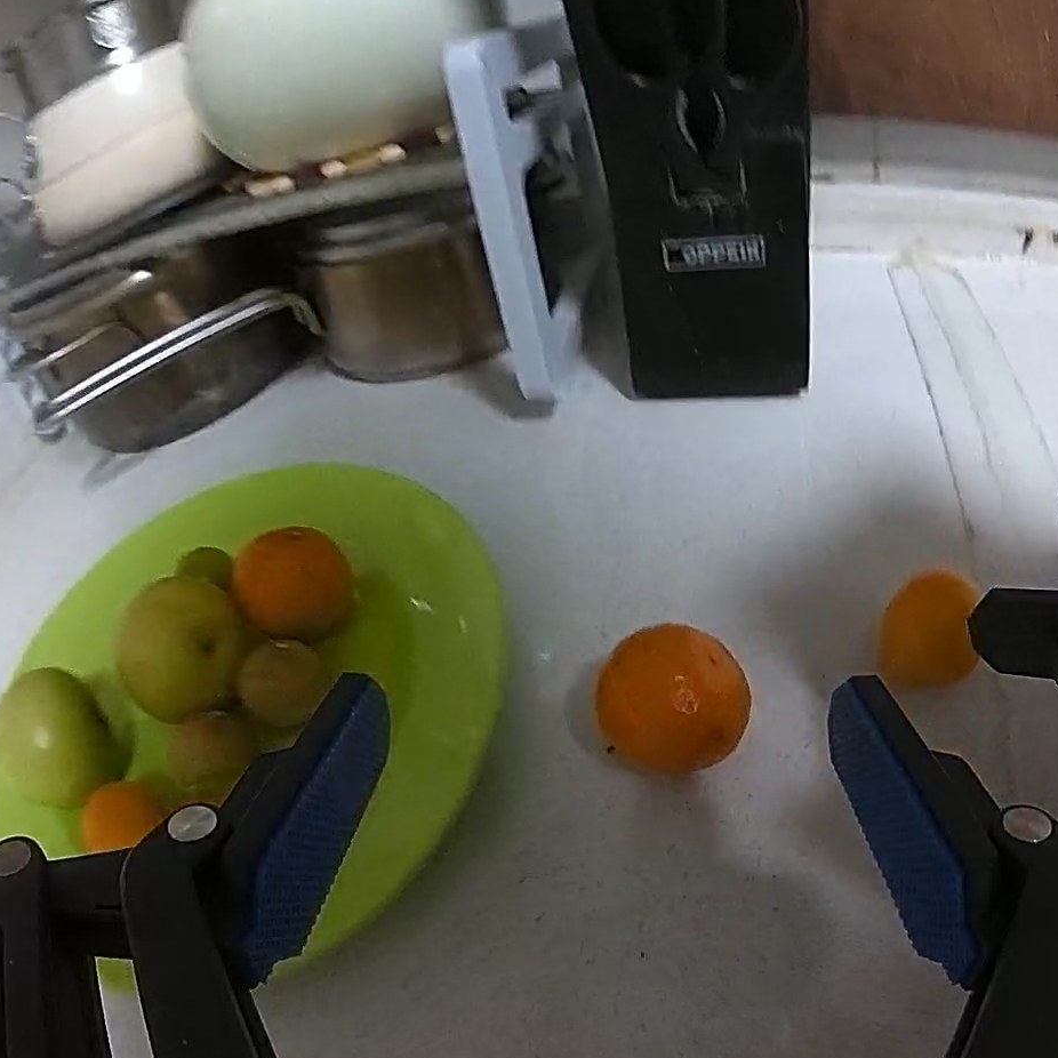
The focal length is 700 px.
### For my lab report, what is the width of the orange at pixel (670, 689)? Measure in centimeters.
4.0 centimetres

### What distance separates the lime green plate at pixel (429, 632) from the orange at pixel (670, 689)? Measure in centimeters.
8.9 centimetres

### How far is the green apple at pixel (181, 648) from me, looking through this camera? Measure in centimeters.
18.6 centimetres

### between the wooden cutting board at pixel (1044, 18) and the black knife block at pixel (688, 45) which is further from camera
the wooden cutting board

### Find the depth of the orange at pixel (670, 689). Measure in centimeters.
16.7 centimetres

